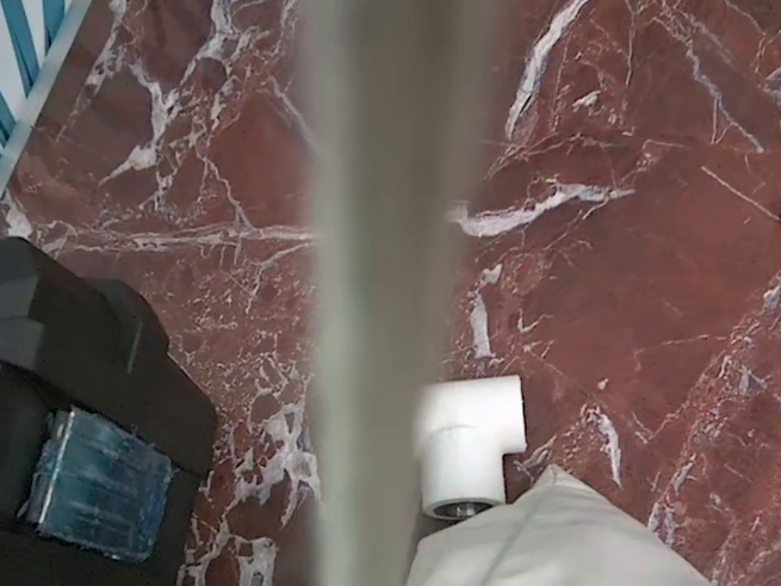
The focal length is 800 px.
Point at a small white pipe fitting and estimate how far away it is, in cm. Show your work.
Location: (472, 414)
Endpoints: (417, 454), (525, 443)
Span in pixels = √((525 - 417)² + (454 - 443)²) = 109 px
Physical span ≈ 5.0 cm
Distance from the camera = focal length × physical span / span in pixels = 800 × 5.0 / 109 = 36.7 cm
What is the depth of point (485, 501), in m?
0.37
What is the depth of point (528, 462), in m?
0.39
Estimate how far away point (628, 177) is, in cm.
41.9
